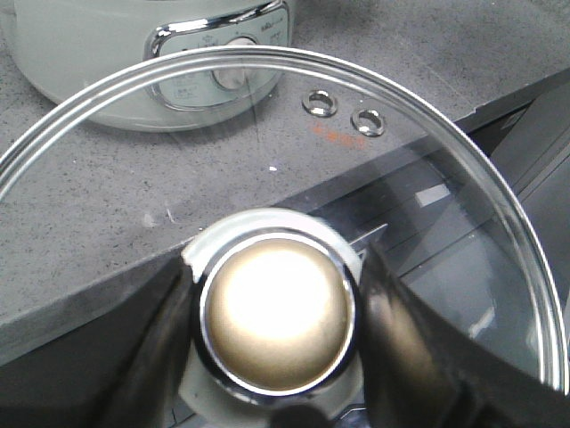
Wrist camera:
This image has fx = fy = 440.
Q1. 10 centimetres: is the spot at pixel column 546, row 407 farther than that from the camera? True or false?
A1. false

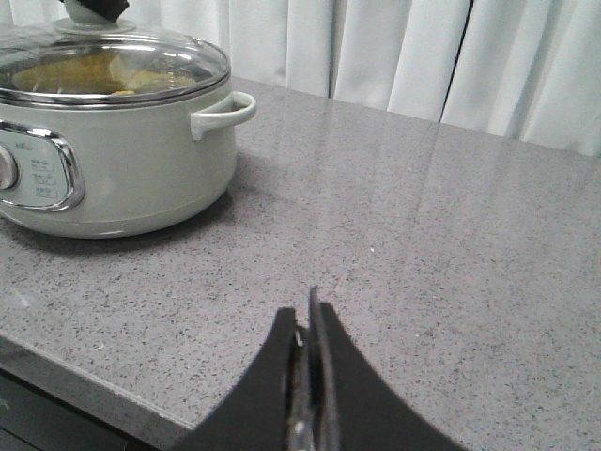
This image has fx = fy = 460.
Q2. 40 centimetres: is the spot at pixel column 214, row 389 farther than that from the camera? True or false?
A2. false

